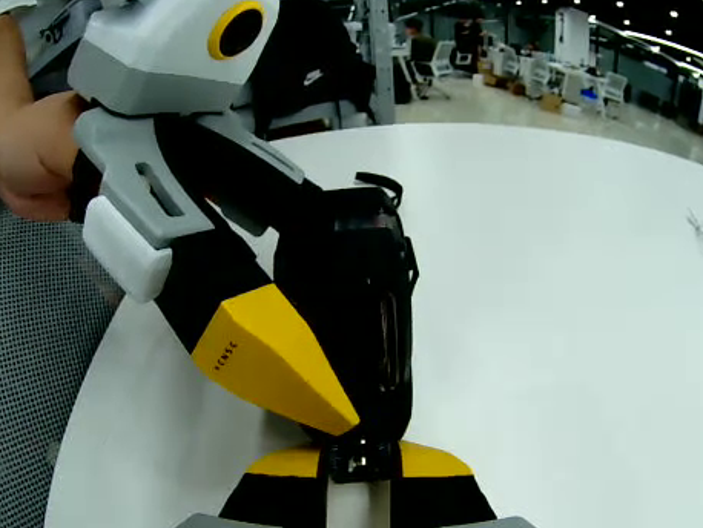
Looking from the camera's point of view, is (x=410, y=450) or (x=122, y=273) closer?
(x=122, y=273)

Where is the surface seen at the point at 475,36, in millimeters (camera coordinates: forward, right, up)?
(3737, 1807, 3454)

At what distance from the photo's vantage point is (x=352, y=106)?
86.9 cm

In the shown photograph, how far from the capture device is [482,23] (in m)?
3.687

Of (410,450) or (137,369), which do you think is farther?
(137,369)

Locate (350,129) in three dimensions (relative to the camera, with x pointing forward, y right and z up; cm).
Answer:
(46.9, -0.2, 20.6)

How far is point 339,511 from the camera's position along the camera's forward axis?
102 mm

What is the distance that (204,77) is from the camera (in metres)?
0.094

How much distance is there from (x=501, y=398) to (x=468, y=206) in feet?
0.574

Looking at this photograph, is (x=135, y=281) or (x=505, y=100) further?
(x=505, y=100)

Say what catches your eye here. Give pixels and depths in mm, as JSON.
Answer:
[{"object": "case", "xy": [364, 283], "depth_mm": 99}]

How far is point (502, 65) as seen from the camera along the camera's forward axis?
11.033 ft

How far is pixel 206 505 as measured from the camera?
4.06 inches

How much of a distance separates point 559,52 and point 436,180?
16.158 ft

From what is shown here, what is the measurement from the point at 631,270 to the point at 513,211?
4.61 inches

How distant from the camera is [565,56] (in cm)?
312.7

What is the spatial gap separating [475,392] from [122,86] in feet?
0.609

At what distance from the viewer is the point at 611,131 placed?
95.53 inches
